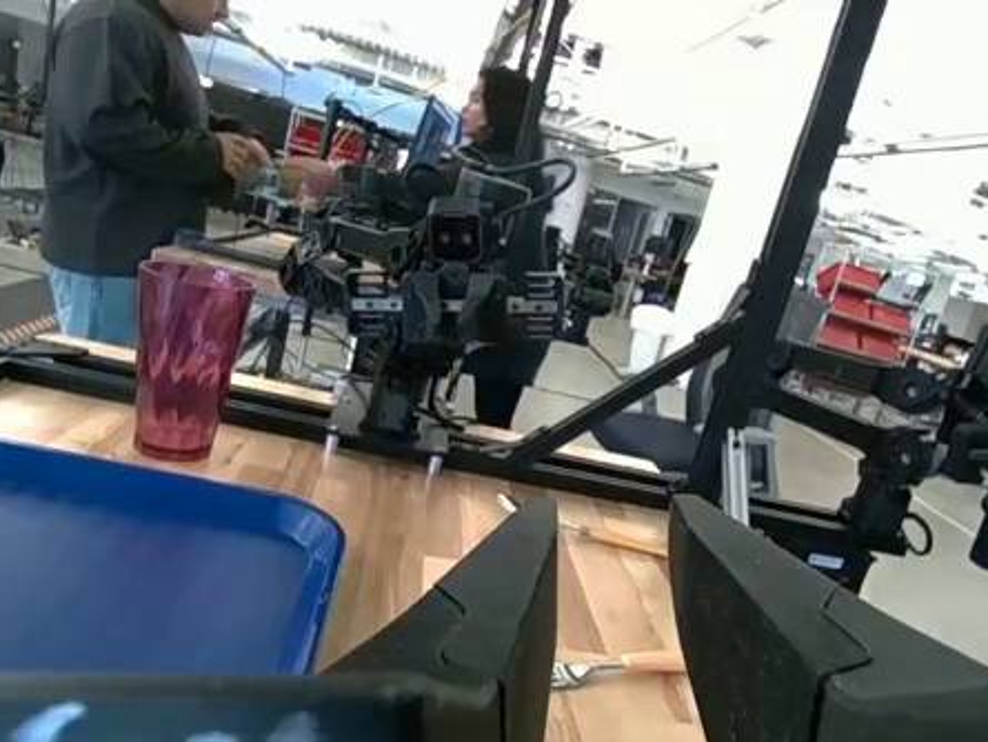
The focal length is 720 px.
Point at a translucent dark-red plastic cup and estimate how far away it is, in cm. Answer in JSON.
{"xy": [198, 298], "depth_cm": 59.0}
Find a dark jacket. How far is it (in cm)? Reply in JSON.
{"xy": [134, 165], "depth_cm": 143.8}
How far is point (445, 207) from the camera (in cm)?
61.2
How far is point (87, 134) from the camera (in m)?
1.375
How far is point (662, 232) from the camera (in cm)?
502.6
